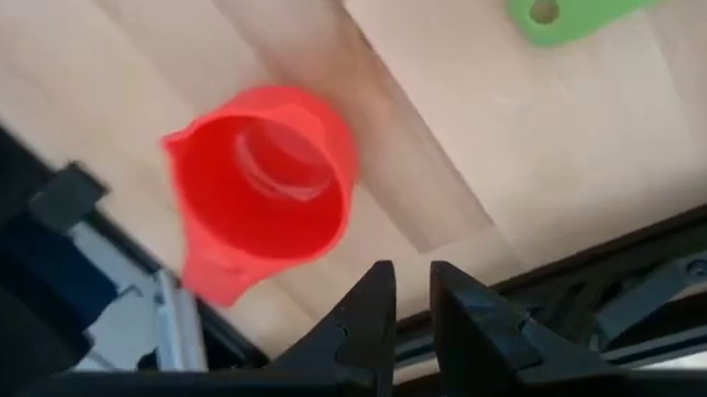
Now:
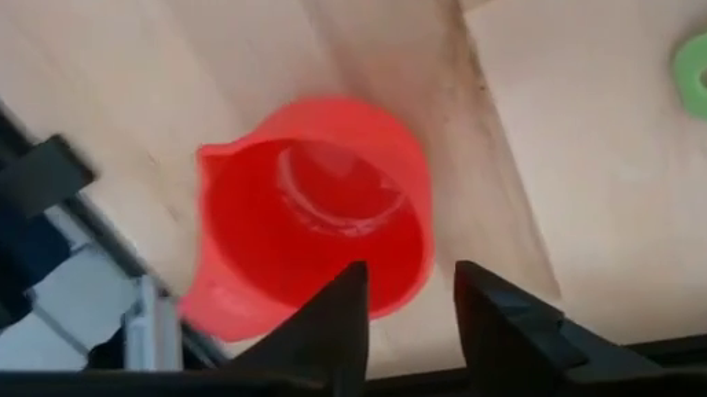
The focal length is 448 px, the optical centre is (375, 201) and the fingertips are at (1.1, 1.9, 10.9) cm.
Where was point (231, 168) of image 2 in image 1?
[192, 151]
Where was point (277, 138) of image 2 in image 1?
[217, 119]
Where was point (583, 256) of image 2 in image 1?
[499, 185]
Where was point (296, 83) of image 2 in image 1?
[237, 80]
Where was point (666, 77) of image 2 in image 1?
[506, 20]
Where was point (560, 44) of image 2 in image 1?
[421, 12]
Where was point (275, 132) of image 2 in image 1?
[212, 113]
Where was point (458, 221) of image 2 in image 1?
[389, 172]
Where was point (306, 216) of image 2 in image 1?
[268, 188]
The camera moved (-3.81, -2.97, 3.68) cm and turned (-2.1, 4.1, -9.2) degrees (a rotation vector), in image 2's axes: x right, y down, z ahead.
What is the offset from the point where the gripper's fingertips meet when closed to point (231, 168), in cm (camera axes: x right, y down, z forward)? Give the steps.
Match in image 1: (192, 151)
Lens distortion: small
With the camera's turn undone = (192, 151) rotated by (2.1, -4.1, 9.2) degrees = (165, 100)
Disparity in y = 100 − 168 = -68 px
Pixels from centre = 100 − 201 = -101 px
Depth = (focal length × move down − pixels from centre × move ahead) / disparity = (448 × (-2.97) − (-101) × 3.68) / (-68) = (-1330.56 − (-371.68)) / (-68) = -958.88 / (-68) = 14.1 cm
Right of the camera = (x − centre x) × depth / focal length = (231 − 375) × 14.1 / 448 = -4.5 cm
Down from the camera = (y − centre y) × depth / focal length = (168 − 201) × 14.1 / 448 = -1.0 cm
Offset = (right, down, depth) − fingertips = (-4.5, -1.0, 14.1) − (1.1, 1.9, 10.9) = (-5.6, -2.9, 3.2) cm
Between the fingers? no
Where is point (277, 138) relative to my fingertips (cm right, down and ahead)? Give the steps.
Match in image 1: (217, 119)
Lens distortion: small
With the camera's turn undone = (217, 119) rotated by (2.1, -4.1, 9.2) degrees = (196, 72)
Disparity in x = 196 − 277 = -81 px
Pixels from centre = 196 − 375 = -179 px
Depth = (focal length × move right − pixels from centre × move ahead) / disparity = (448 × (-3.81) − (-179) × 3.68) / (-81) = (-1706.88 − (-658.72)) / (-81) = -1048.16 / (-81) = 12.9 cm
Right of the camera = (x − centre x) × depth / focal length = (277 − 375) × 12.9 / 448 = -2.8 cm
Down from the camera = (y − centre y) × depth / focal length = (138 − 201) × 12.9 / 448 = -1.8 cm
Offset = (right, down, depth) − fingertips = (-2.8, -1.8, 12.9) − (1.1, 1.9, 10.9) = (-3.9, -3.7, 2.0) cm
Between the fingers? no
